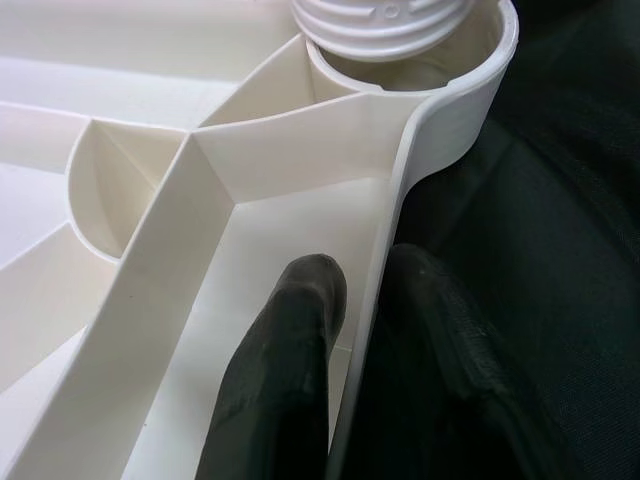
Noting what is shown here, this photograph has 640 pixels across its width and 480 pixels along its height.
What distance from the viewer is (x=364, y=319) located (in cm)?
8.0

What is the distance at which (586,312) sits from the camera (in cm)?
10.6

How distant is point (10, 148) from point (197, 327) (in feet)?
0.375

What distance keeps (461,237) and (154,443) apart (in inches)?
4.37

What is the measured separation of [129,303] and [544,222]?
121mm

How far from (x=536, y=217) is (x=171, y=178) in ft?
0.363

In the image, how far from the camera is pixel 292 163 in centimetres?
13.5

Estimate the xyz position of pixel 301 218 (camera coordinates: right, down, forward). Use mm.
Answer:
(-8, -7, 143)

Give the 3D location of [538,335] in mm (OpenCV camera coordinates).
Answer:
(56, 25, 106)

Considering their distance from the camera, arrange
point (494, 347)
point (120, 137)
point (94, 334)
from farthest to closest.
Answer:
point (120, 137), point (94, 334), point (494, 347)

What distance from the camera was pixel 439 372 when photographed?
6.2cm

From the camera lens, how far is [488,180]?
134 mm

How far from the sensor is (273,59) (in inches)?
5.34

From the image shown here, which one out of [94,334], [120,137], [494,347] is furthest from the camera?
[120,137]

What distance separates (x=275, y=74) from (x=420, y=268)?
9.4 cm

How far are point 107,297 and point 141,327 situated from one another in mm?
17

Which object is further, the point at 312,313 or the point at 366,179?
the point at 366,179

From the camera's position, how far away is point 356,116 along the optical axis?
113 mm

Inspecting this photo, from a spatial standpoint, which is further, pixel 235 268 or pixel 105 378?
pixel 235 268

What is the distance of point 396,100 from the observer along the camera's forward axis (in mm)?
107

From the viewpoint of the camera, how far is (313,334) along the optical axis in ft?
0.207

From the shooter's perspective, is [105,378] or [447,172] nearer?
[105,378]

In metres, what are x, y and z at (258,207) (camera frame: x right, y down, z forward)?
(-0.024, -0.012, 0.149)
